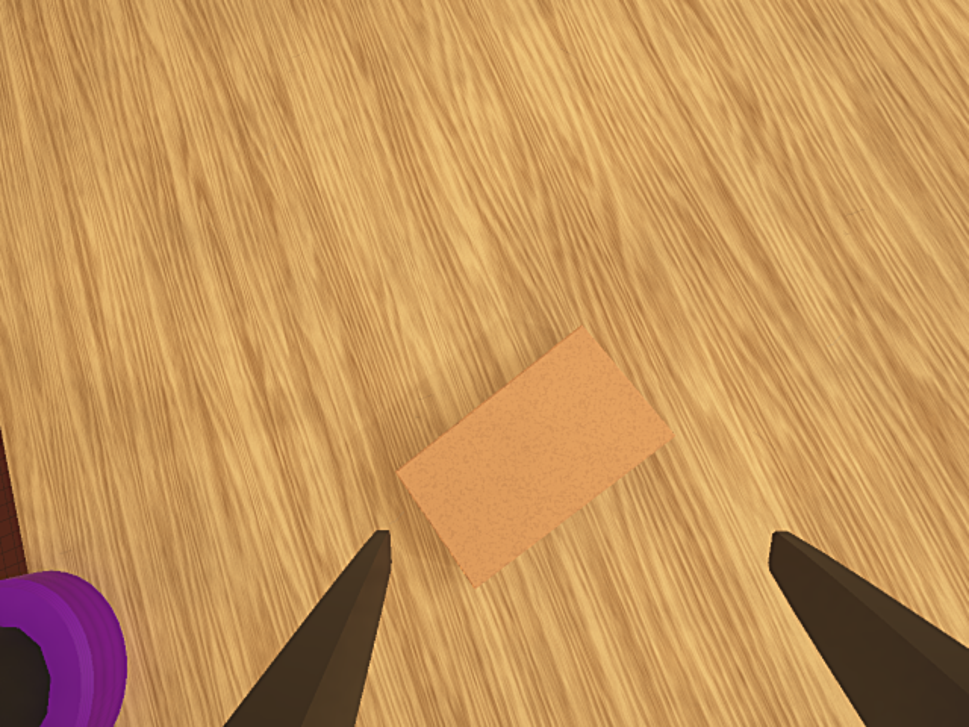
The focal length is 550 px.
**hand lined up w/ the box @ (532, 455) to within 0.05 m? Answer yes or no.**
yes

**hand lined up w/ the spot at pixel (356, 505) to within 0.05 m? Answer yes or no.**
no

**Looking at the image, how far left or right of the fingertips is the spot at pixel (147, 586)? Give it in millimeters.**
left by 175 mm

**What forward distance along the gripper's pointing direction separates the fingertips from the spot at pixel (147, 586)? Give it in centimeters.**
11.1 cm

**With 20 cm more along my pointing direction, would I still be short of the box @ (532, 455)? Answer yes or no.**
no

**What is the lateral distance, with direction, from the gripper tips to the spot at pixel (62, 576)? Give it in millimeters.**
left by 216 mm

